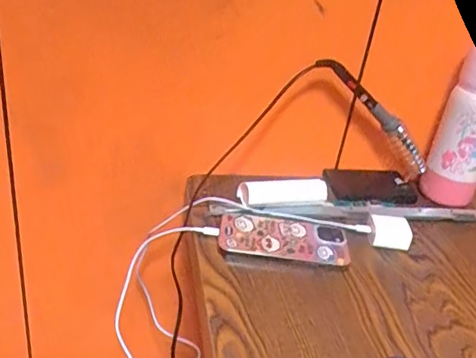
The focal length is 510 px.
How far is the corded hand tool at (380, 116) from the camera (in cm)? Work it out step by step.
Edges: (327, 59), (423, 173)
Real size parallel to the image plane ≈ 18.5 cm
Apparent size = √((423 − 327)² + (173 − 59)²) = 149 px
Depth = focal length × real size / apparent size = 510 × 18.5 / 149 = 63.3 cm
